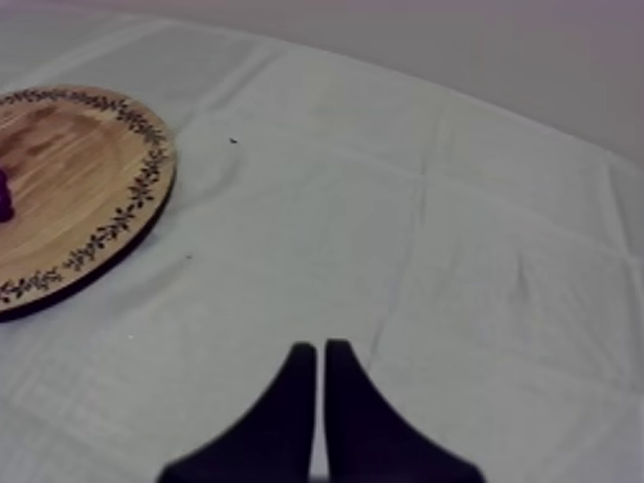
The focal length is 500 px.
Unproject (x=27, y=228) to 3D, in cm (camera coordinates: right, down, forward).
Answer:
(-21.0, -1.0, 31.2)

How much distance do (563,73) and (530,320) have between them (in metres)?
0.354

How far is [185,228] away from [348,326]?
135 millimetres

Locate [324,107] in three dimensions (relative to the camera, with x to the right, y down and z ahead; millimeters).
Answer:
(2, -136, 496)

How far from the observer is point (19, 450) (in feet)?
0.707

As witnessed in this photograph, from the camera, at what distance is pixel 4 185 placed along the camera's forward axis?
12.06 inches

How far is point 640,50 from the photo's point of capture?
490mm

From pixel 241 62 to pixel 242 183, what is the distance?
215 mm

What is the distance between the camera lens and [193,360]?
28.0 centimetres

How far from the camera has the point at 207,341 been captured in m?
0.290

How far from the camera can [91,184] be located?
1.150 feet

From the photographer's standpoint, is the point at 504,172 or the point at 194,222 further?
the point at 504,172

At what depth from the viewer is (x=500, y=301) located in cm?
35.7

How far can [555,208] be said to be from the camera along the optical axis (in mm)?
455

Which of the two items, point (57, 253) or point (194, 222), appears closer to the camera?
point (57, 253)

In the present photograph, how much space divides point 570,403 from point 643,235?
0.260 m

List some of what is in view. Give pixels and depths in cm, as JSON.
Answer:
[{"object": "board", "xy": [62, 193], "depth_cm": 34.0}]
